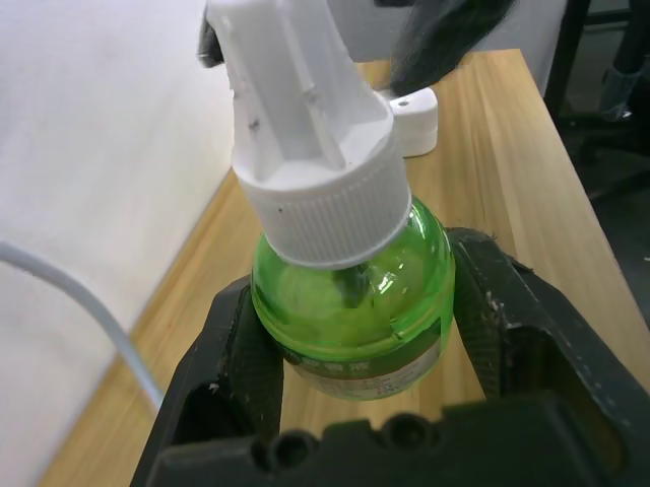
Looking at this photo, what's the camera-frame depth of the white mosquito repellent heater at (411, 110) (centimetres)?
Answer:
32.4 cm
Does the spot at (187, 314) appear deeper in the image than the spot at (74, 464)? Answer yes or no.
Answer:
Yes
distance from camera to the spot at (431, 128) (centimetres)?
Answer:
33.8 cm
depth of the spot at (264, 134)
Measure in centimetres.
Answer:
6.0 cm
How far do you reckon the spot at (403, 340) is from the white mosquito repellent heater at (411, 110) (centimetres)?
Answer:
28.7 cm
